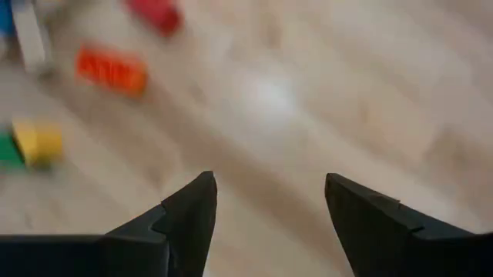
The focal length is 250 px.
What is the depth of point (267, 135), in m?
0.254
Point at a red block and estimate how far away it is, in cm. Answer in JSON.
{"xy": [158, 11], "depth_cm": 24.0}
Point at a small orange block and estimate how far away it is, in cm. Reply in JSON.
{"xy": [112, 68], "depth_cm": 25.1}
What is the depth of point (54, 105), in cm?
27.9
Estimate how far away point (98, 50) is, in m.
0.277
